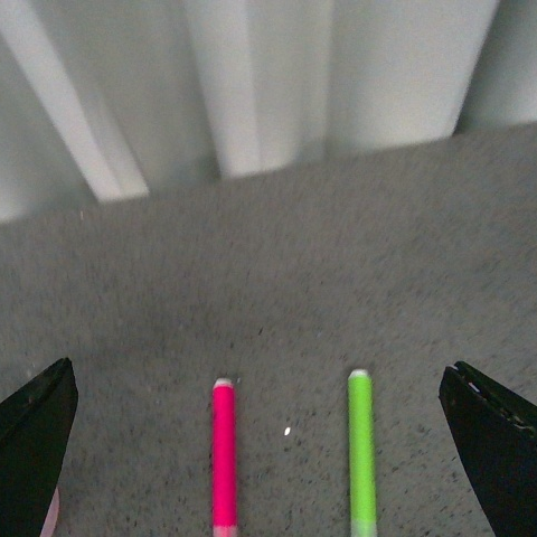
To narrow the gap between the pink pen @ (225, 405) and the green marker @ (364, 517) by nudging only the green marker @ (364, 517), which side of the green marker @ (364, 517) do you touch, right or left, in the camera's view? right
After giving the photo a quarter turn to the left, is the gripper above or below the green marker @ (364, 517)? below
